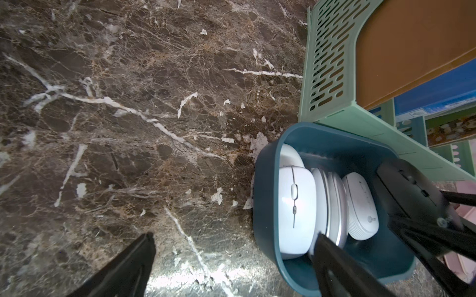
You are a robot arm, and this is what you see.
Measured against the claw, the white mouse seen at x=296, y=194 lies right.
